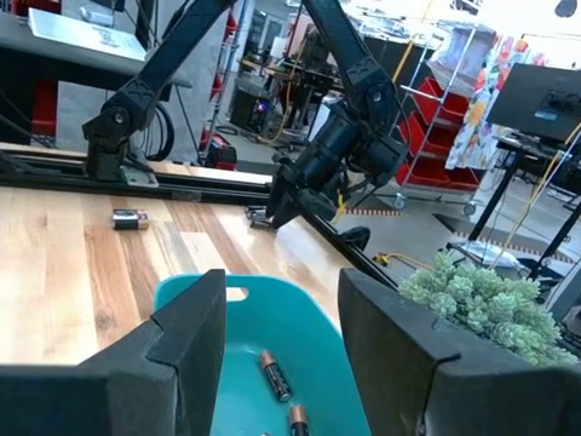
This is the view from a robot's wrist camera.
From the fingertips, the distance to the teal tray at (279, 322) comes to 28 cm.
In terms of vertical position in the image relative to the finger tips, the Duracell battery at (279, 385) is further down.
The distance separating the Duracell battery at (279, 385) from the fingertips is 27 cm.
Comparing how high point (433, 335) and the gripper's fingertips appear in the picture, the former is lower.
